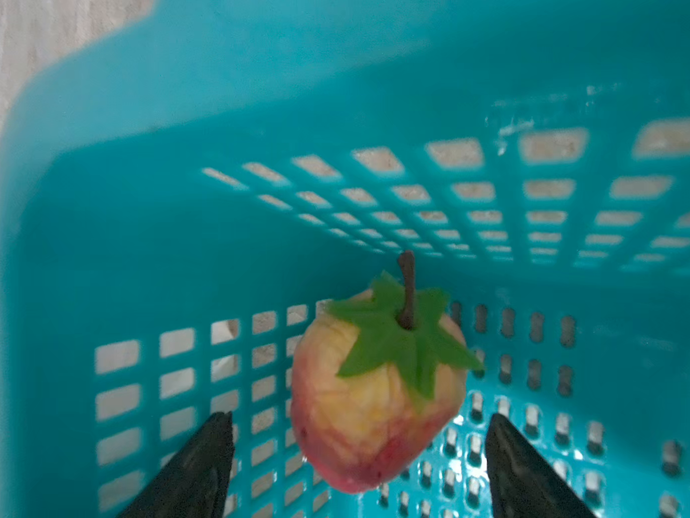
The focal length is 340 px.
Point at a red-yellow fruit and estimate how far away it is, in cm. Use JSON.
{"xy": [362, 427], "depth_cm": 8.9}
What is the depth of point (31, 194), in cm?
6.1
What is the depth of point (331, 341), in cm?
9.5
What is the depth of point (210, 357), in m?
0.10
